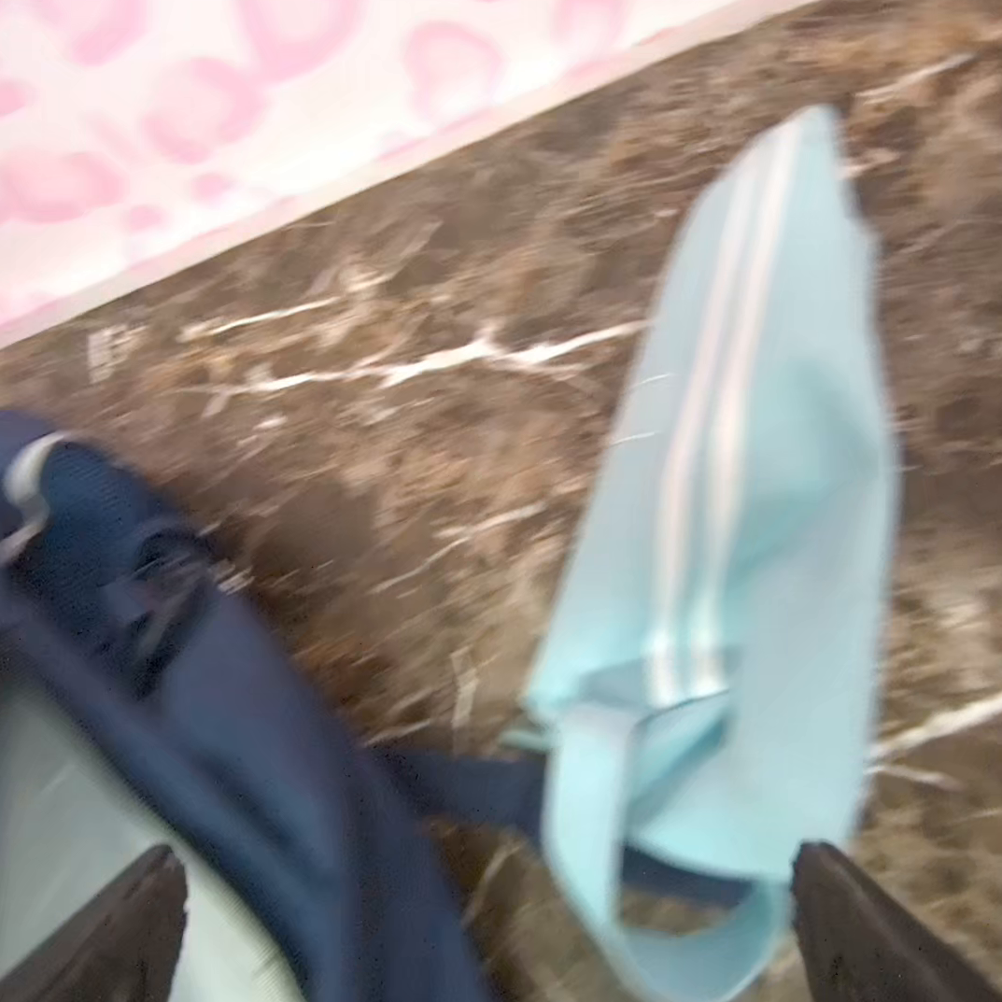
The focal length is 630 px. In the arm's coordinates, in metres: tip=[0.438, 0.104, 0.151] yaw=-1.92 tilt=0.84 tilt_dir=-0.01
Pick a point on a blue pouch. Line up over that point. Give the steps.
Blue pouch: at (738, 493)
Spot straight below the gripper: (590, 762)
Offset right in the picture ≈ 0.048 m
Offset up in the picture ≈ 0.071 m
Picture right, in the arm's axes = (cos(yaw), sin(yaw)) = (cos(-1.92), sin(-1.92)) = (-0.342, -0.940)
Picture up, in the arm's axes = (-sin(yaw), cos(yaw)) = (0.940, -0.342)
Move = offset right · picture right + offset up · picture up = 0.048 · (-0.342, -0.940) + 0.071 · (0.940, -0.342) = (0.050, -0.069) m
New position = tip + move = (0.438, 0.104) + (0.050, -0.069) = (0.488, 0.035) m
Distance to move = √(0.050² + (-0.069)²) = 0.085 m
Lined up before moving (within 0.02 m)? 0.085 ≥ 0.02, so no
